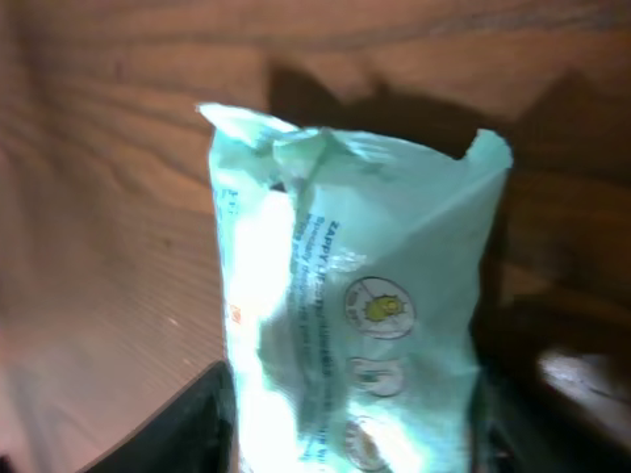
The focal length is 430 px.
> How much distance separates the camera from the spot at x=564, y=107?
0.074 m.
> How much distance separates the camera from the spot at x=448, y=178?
0.078 m.
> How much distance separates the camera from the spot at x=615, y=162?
0.070 m.
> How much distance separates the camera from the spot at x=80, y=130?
0.219 m.
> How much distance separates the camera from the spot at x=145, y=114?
0.173 m.
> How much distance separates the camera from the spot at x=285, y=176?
0.083 m.
